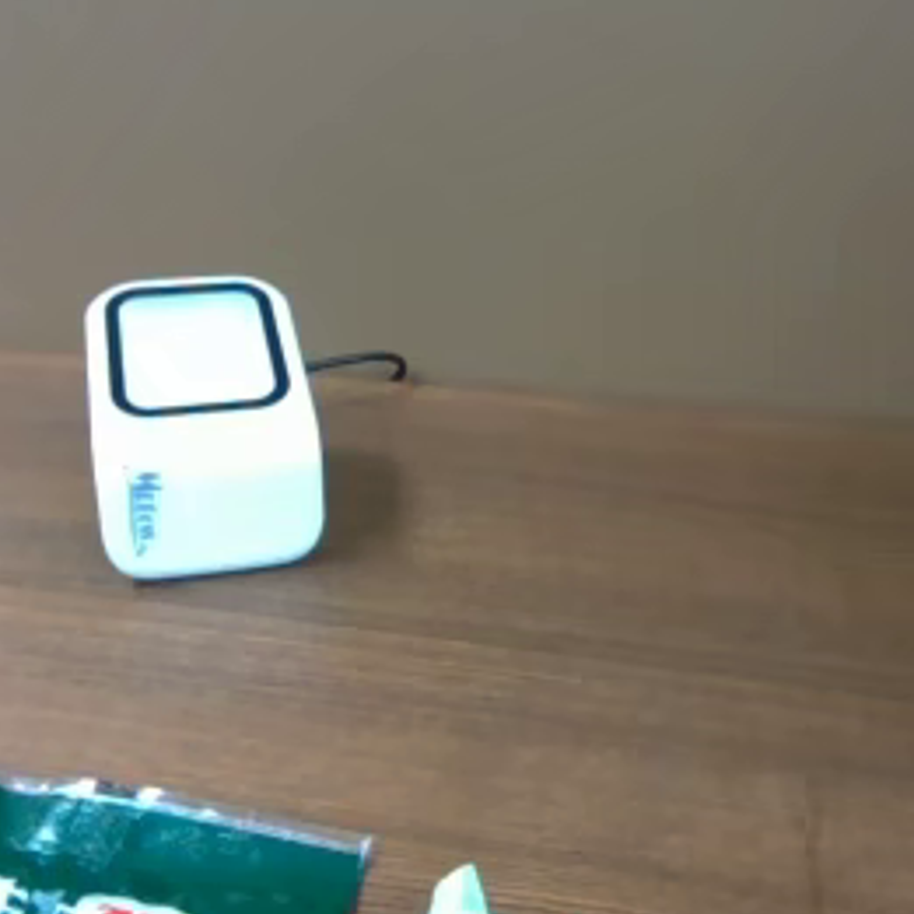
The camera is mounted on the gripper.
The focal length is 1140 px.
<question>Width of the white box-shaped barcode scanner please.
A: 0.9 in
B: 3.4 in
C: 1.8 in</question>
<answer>B</answer>
